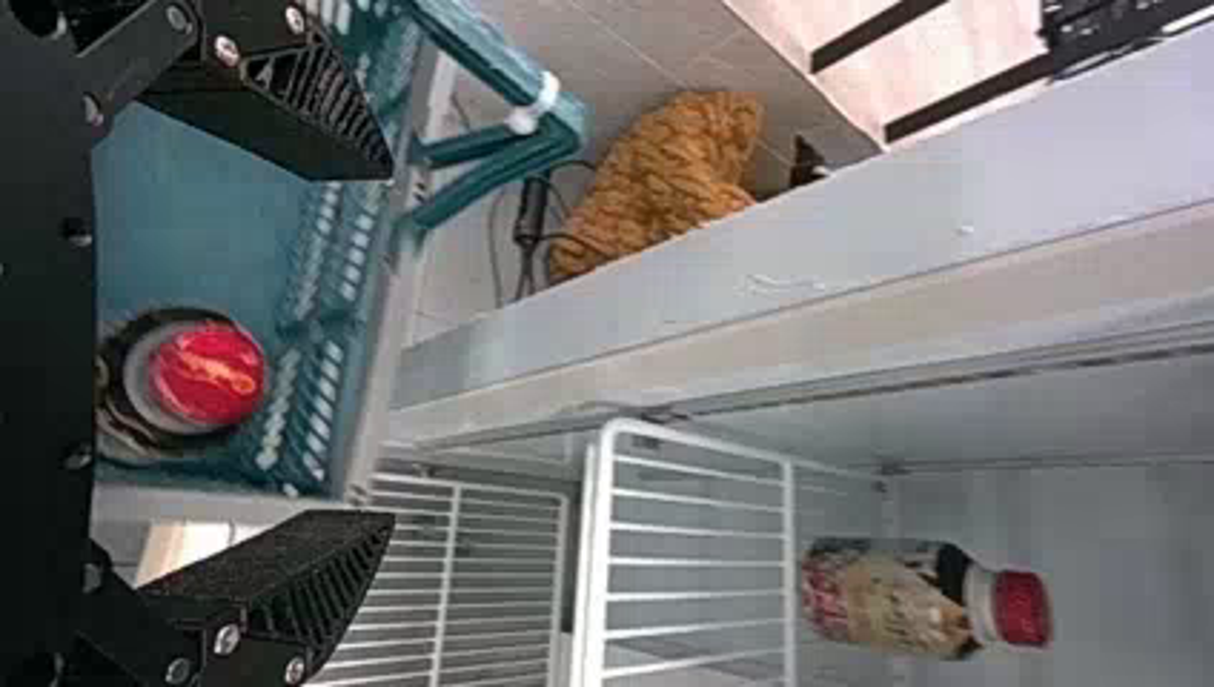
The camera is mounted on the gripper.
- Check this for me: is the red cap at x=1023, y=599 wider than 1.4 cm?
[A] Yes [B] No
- [A]
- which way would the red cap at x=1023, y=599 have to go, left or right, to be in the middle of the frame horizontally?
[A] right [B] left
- [B]
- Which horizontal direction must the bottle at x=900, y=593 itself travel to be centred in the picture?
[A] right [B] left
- [B]
